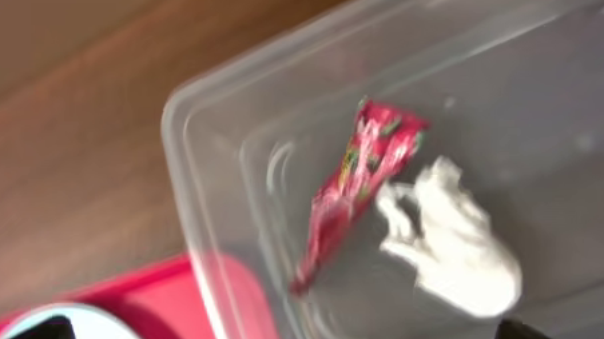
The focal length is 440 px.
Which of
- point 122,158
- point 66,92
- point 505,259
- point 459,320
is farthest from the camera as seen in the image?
point 66,92

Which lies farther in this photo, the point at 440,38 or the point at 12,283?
the point at 12,283

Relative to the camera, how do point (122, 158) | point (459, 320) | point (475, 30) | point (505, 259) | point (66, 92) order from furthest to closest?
point (66, 92) → point (122, 158) → point (475, 30) → point (459, 320) → point (505, 259)

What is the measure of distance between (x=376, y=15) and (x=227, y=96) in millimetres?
82

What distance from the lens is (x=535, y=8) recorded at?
0.284 m

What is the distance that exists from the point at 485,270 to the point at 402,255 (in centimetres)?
4.9

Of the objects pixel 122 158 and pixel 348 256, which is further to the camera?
pixel 122 158

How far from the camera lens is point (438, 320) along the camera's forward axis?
269 millimetres

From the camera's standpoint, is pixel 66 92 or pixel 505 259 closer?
pixel 505 259

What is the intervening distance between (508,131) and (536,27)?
0.071 metres

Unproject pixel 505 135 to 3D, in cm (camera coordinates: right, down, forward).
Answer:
(12.8, -2.1, 27.9)

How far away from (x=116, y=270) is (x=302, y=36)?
0.772ft

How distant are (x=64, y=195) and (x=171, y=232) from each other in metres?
0.108

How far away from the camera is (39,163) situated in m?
0.366

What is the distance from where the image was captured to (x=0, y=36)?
1.101 feet

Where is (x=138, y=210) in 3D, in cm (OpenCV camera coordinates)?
(-12.9, 3.2, 33.6)

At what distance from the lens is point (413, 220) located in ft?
0.882

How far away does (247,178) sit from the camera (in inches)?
12.05

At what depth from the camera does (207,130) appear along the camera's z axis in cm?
24.4

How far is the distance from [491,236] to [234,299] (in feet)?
0.471

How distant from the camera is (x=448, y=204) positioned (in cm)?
25.2

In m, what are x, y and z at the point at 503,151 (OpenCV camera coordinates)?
(0.126, -0.011, 0.278)

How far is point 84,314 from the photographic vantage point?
0.304m
